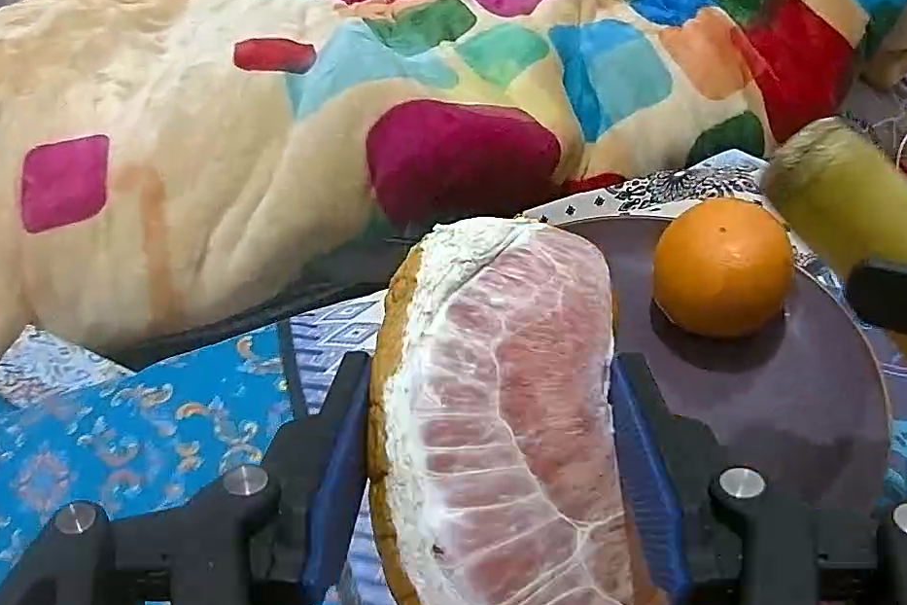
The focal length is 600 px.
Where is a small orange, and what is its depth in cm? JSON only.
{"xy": [724, 259], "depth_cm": 23.1}
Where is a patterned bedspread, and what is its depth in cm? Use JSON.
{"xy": [119, 166], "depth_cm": 41.0}
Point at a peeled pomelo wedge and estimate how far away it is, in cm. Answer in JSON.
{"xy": [513, 566], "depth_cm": 8.6}
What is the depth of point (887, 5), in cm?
52.3
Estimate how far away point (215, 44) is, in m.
0.549
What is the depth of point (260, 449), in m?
0.219
